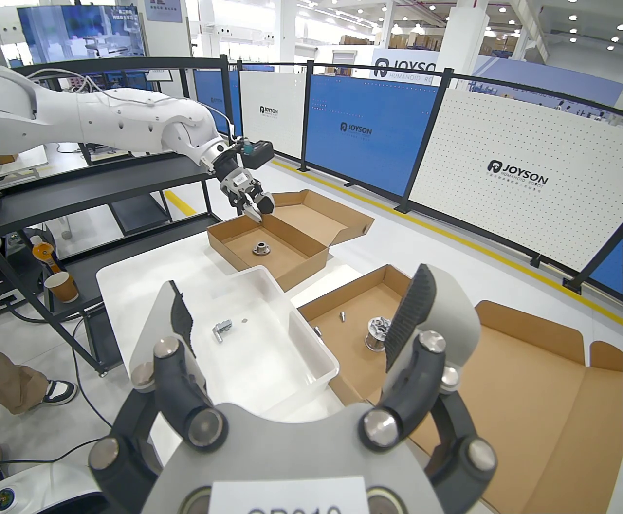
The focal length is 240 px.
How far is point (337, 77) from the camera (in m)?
2.092
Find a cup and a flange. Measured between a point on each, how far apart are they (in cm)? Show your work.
Cup: at (60, 286), depth ≈ 71.7 cm
Flange: at (262, 249), depth ≈ 68.9 cm
Offset across the image ≈ 66.9 cm
Depth offset = 71.7 − 68.9 = 2.8 cm
Distance = √(offset across the image² + depth offset²) = √(66.9² + 2.8²) = 67.0 cm
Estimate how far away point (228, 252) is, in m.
0.639
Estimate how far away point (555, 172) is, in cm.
132.7
